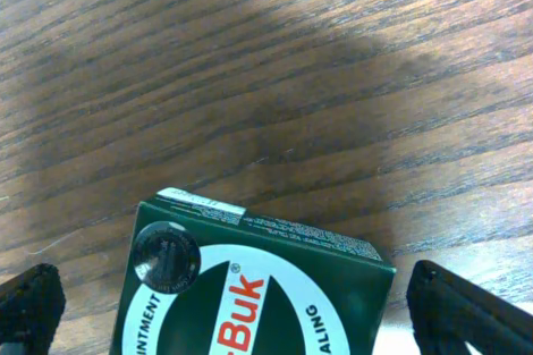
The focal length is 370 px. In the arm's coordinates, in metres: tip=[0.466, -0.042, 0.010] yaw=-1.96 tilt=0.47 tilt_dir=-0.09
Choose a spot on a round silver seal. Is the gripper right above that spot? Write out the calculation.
Round silver seal: pixel (167, 255)
Where the gripper would land: (223, 282)
Error right in the image ≈ -0.011 m
Error up in the image ≈ 0.009 m
Image right, in the arm's axes = (cos(yaw), sin(yaw)) = (cos(-1.96), sin(-1.96)) = (-0.379, -0.925)
Image up, in the arm's axes = (-sin(yaw), cos(yaw)) = (0.925, -0.379)
Move = error right * image right + error up * image up = -0.011 * (-0.379, -0.925) + 0.009 * (0.925, -0.379) = (0.012, 0.007) m
Target = tip + move = (0.466, -0.042) + (0.012, 0.007) = (0.478, -0.035) m
Distance to move = sqrt(0.012^2 + 0.007^2) = 0.014 m
Lined up (within 0.02 m)? 0.014 < 0.02, so yes
